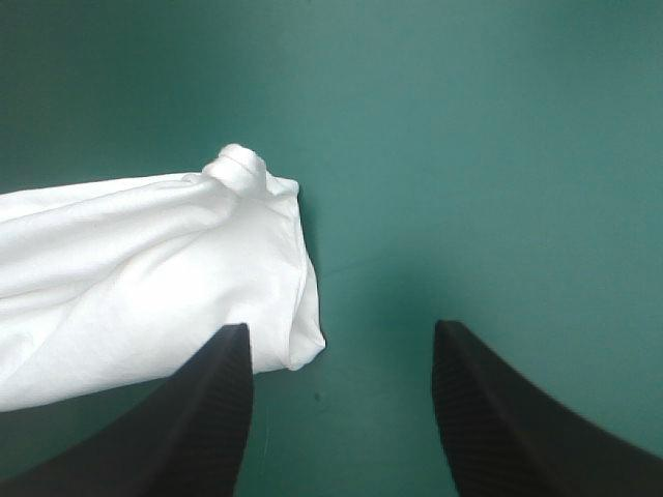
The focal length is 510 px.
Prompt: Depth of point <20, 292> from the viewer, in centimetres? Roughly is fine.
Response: ~33 cm

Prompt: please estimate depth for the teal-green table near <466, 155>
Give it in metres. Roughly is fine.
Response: ~0.30 m

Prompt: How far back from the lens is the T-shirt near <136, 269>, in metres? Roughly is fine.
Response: ~0.31 m

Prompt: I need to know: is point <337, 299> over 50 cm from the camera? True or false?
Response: False

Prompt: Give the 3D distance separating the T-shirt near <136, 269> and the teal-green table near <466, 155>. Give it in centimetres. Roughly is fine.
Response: ~21 cm

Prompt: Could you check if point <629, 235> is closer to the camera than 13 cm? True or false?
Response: False

